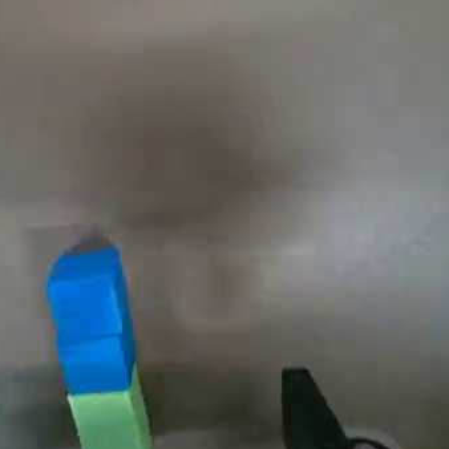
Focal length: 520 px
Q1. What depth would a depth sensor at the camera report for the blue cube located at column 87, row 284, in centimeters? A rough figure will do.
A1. 14 centimetres

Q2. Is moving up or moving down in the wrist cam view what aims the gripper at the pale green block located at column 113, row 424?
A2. down

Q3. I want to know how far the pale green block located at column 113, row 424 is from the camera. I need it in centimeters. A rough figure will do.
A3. 15 centimetres

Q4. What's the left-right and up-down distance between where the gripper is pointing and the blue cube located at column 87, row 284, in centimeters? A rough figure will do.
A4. 1 centimetre to the left / 3 centimetres up

